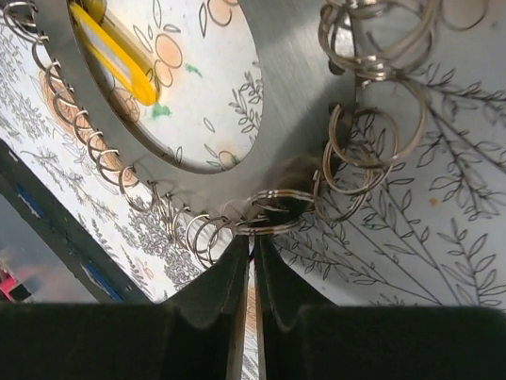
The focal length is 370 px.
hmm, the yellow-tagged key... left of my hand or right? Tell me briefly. From what I can see, left.
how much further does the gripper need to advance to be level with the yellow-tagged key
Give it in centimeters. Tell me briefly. Close to 5.6 cm.
